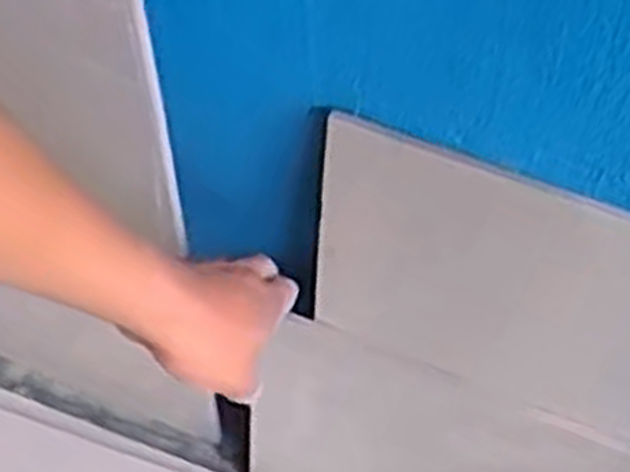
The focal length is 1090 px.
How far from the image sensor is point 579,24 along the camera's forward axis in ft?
1.69

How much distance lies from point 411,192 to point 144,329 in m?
0.18

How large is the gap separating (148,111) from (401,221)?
6.44 inches

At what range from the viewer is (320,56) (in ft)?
2.00

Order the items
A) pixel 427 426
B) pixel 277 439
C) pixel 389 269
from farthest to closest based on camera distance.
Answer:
1. pixel 277 439
2. pixel 427 426
3. pixel 389 269

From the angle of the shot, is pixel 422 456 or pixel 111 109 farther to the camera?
pixel 422 456

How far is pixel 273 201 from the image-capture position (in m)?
0.71

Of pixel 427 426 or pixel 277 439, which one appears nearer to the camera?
pixel 427 426

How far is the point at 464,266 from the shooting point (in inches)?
26.40

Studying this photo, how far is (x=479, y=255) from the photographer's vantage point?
0.66m

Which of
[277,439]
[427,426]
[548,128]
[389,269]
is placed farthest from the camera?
[277,439]

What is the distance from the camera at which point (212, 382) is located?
23.66 inches

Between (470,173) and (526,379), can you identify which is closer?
(470,173)

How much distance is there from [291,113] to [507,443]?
0.936 ft

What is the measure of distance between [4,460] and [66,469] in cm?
5.3

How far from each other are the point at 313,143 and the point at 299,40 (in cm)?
7.6

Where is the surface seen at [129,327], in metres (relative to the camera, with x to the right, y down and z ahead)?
(-0.092, 0.046, 0.555)

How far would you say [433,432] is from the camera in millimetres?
793

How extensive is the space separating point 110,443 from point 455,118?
49.4cm

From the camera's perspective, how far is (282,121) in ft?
2.15

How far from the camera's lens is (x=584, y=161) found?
57.7 cm

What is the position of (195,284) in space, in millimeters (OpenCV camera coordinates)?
(-61, 25, 567)

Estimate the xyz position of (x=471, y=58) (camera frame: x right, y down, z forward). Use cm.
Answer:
(8.1, -9.2, 56.6)
